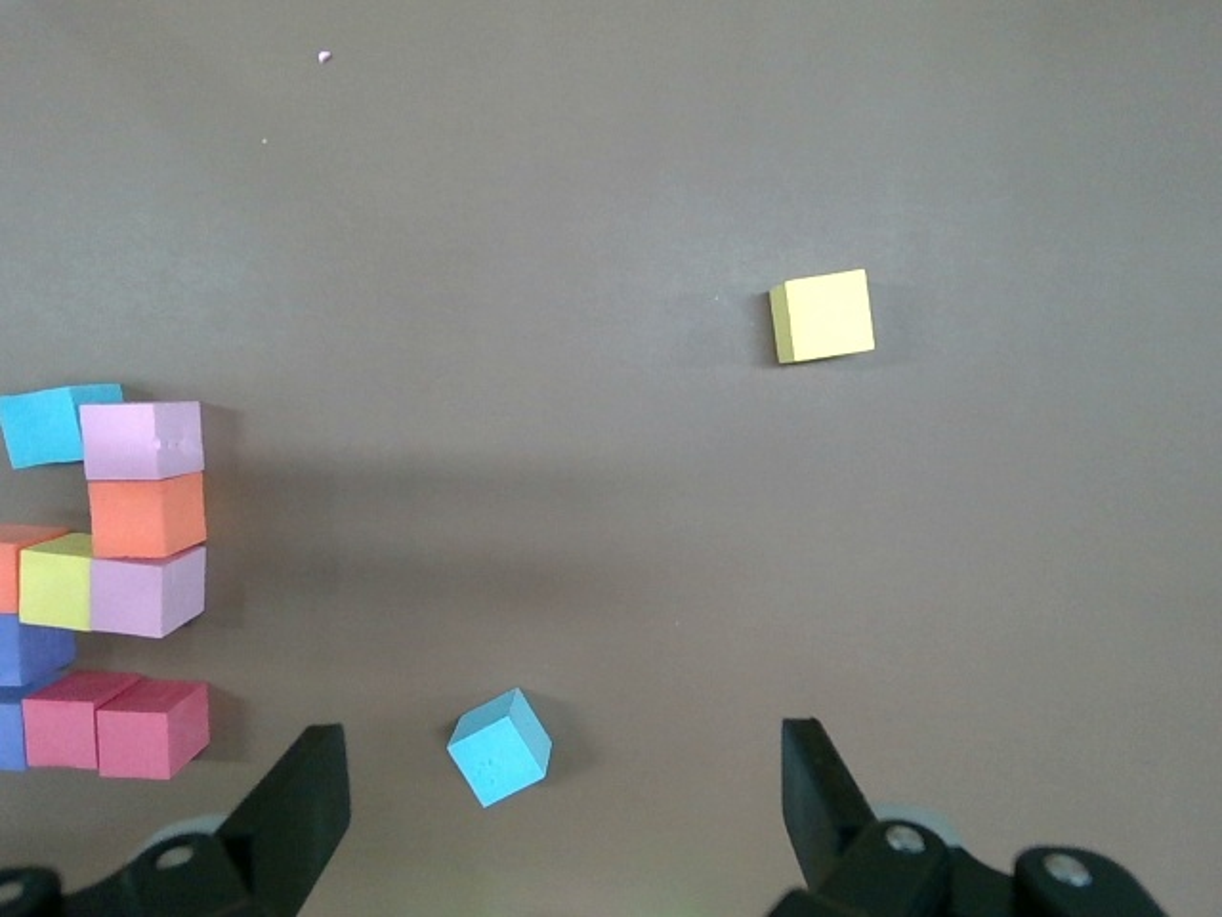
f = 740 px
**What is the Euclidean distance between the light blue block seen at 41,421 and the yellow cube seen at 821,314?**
60.4 cm

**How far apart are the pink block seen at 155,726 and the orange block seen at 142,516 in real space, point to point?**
17.8 cm

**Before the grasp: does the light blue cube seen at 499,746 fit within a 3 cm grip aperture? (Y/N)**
N

